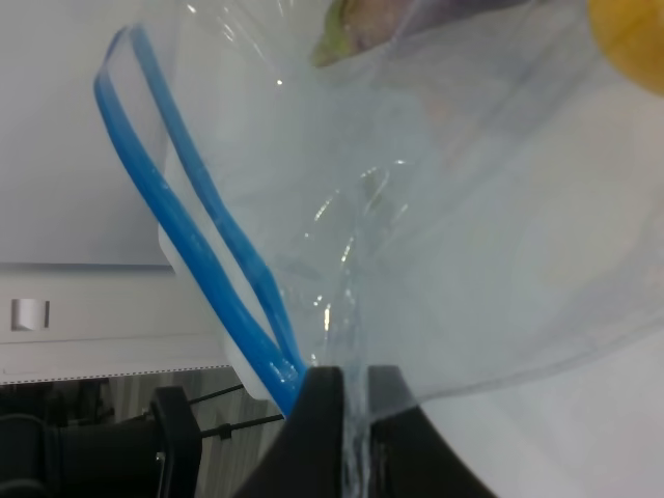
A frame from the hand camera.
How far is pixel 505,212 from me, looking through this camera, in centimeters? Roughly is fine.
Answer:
Approx. 29 cm
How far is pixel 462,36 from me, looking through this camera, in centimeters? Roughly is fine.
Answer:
Approx. 31 cm
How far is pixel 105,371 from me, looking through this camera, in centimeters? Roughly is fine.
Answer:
Approx. 145 cm
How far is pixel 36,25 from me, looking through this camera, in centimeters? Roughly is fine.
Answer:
Approx. 70 cm
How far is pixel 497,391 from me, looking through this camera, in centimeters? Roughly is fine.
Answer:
Approx. 29 cm
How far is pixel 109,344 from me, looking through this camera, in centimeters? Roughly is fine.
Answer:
Approx. 143 cm
